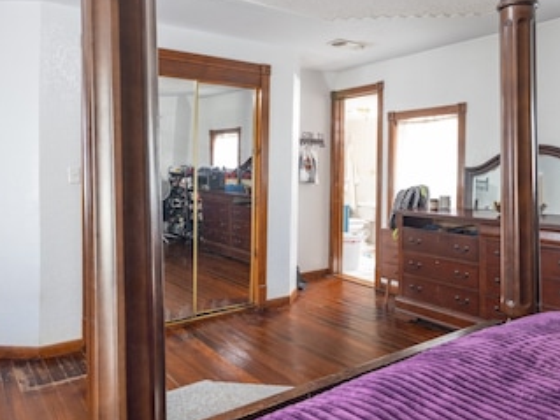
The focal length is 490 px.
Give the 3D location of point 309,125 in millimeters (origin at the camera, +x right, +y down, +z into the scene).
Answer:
(373, -995, 5710)

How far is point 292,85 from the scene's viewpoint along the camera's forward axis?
474 cm

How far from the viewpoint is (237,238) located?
462cm

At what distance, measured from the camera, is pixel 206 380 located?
3.18 metres

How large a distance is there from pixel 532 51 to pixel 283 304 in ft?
11.3

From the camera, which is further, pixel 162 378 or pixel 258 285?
pixel 258 285

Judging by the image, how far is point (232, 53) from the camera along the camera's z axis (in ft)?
14.5

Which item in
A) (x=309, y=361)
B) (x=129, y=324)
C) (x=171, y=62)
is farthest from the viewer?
(x=171, y=62)

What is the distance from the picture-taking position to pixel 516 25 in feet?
6.07

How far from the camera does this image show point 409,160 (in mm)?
5032

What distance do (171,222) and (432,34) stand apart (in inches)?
109

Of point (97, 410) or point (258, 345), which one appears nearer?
point (97, 410)

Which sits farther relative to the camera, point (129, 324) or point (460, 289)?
point (460, 289)

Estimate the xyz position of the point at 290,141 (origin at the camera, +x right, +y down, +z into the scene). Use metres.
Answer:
(0.12, -0.67, 4.73)

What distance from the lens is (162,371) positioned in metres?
1.08

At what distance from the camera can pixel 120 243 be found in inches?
39.3

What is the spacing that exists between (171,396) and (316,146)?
3476 millimetres

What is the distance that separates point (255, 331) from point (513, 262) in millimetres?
2579

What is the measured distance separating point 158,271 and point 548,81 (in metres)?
3.66

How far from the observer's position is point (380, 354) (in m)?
3.51

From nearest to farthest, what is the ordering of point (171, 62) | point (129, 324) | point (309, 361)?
point (129, 324), point (309, 361), point (171, 62)

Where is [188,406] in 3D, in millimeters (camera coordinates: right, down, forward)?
(-464, 1042, 2792)

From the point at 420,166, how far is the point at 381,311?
5.08ft
